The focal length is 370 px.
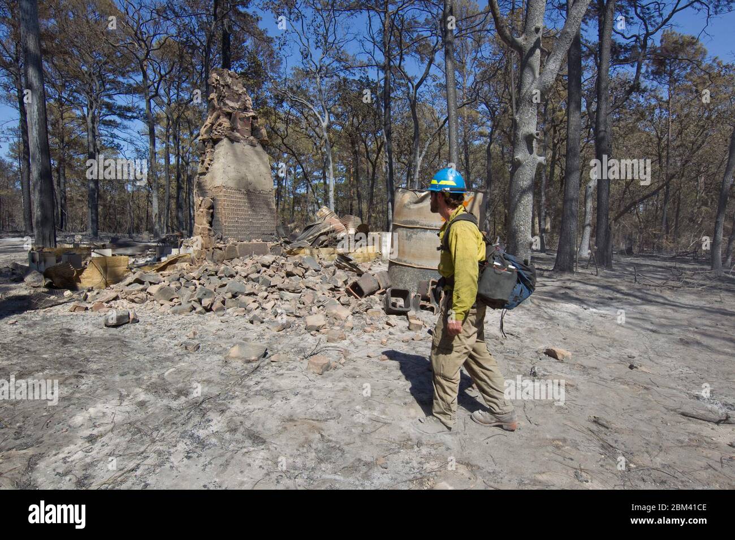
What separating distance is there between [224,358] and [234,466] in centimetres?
205

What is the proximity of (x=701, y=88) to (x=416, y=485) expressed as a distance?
2371 cm

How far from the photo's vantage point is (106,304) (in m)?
6.36

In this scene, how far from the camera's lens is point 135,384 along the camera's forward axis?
11.8 feet

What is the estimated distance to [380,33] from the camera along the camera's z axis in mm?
18516

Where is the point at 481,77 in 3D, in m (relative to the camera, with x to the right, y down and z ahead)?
(6.00, -10.09, 19.47)

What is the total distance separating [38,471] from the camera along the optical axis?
2330 millimetres

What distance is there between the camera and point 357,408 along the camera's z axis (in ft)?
10.5

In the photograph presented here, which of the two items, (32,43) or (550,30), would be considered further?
(550,30)

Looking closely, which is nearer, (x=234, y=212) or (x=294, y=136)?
(x=234, y=212)

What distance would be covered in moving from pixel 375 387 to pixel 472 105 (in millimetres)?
21738

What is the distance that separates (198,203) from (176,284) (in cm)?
267

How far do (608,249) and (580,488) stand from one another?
11762mm

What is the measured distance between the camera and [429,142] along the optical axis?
2130 cm

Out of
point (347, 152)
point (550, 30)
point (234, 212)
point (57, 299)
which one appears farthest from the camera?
point (347, 152)

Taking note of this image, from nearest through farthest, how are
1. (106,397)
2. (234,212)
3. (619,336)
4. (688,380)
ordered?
1. (106,397)
2. (688,380)
3. (619,336)
4. (234,212)

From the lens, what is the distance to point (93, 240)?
17.6m

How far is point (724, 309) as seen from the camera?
6828mm

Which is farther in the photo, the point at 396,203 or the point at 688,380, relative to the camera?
the point at 396,203

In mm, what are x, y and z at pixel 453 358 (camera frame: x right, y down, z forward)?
(676, 694, 2912)

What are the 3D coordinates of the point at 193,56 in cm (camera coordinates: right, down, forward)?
(-978, -1200, 2083)

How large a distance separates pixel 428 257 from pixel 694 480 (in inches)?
192

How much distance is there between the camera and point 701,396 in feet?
11.8
